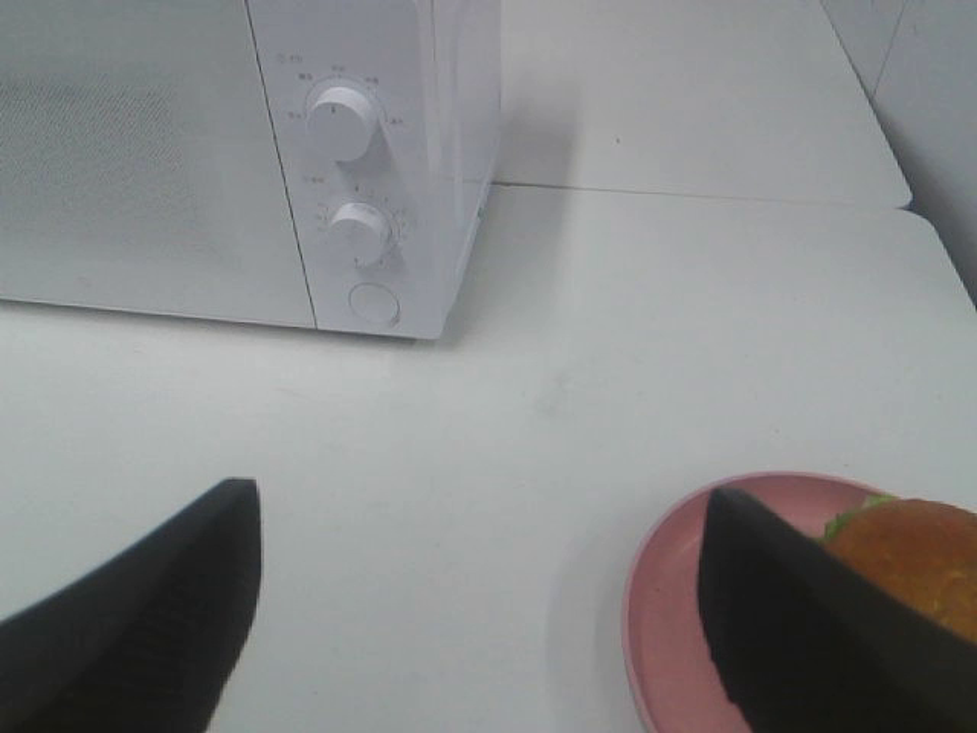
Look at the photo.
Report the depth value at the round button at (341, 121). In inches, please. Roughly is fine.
17 in.
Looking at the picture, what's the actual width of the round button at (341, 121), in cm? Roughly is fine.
4 cm
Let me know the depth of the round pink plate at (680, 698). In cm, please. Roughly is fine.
Roughly 37 cm.
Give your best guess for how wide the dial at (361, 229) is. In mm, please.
It's about 39 mm across.
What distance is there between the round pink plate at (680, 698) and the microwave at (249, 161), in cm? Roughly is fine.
~38 cm
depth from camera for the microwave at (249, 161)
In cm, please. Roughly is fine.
47 cm from the camera.
